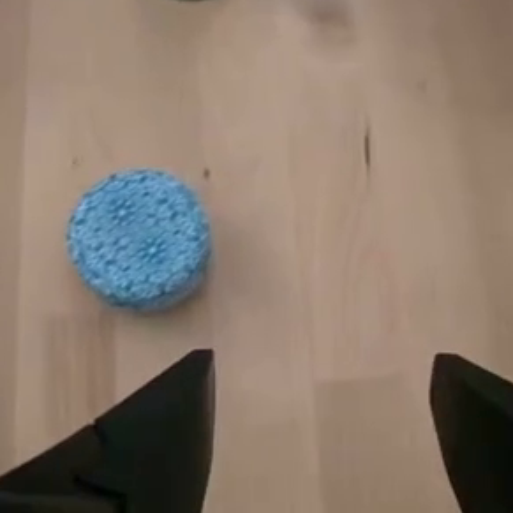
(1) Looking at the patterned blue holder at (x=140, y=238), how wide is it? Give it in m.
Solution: roughly 0.059 meters
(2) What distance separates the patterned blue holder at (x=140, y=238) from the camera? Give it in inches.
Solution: The camera is 9.8 inches from the patterned blue holder at (x=140, y=238).
